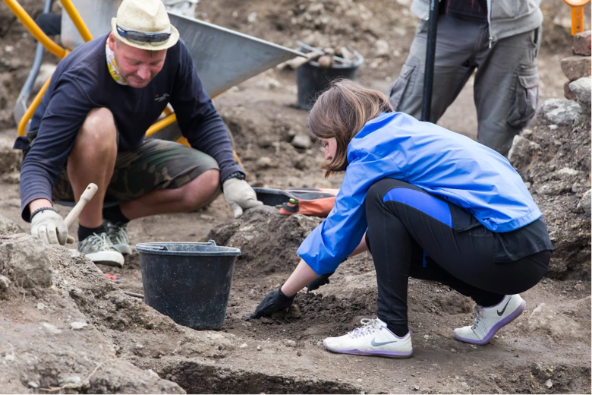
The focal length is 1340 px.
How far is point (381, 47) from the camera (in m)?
18.58
